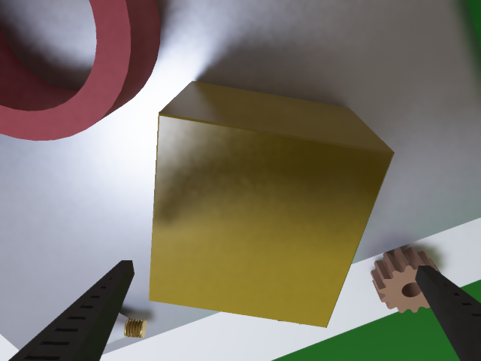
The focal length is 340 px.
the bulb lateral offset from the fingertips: 10.4 cm to the left
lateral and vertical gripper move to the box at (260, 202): 0.5 cm to the left and 1.8 cm up
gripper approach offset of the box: 2.2 cm
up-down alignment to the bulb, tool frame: 13.0 cm down
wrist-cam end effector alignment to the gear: 9.2 cm to the right and 6.6 cm down
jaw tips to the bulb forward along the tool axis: 8.5 cm
